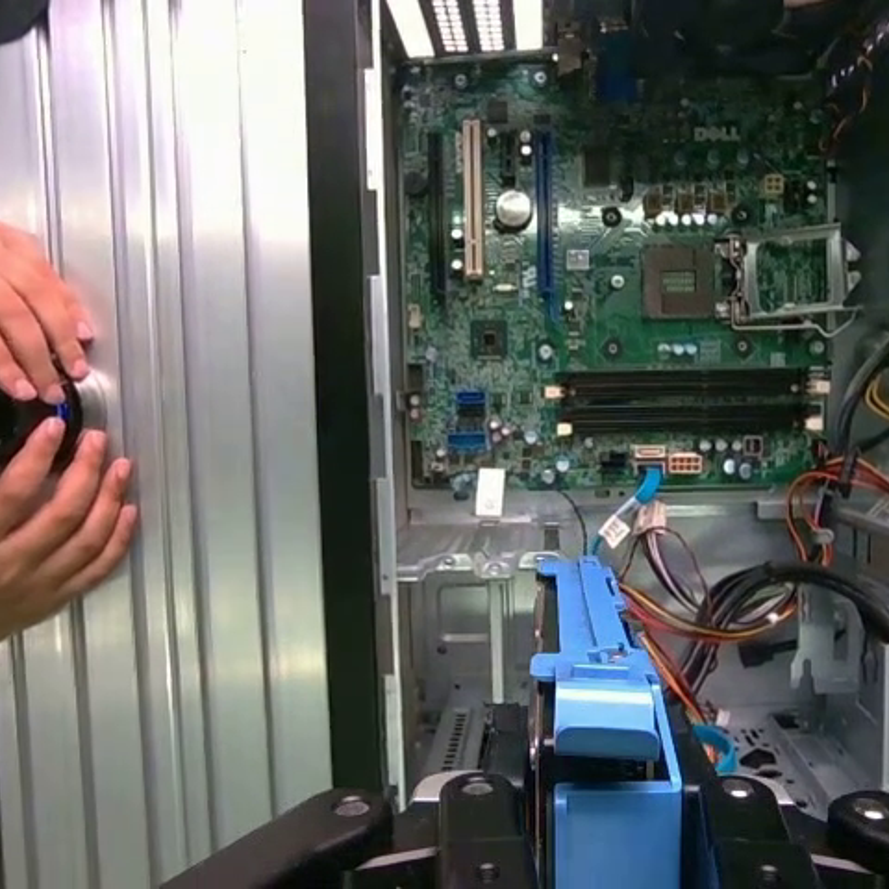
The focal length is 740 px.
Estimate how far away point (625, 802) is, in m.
0.113
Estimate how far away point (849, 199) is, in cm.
40.4
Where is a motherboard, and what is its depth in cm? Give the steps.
Location: (625, 258)
Endpoints: (404, 275), (845, 275)
Span in the image = 845 - 404 = 441 px
True span ≈ 24.5 cm
Depth = focal length · true span / span in the image = 740 · 24.5 / 441 = 41.1 cm
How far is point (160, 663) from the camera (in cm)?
45.3
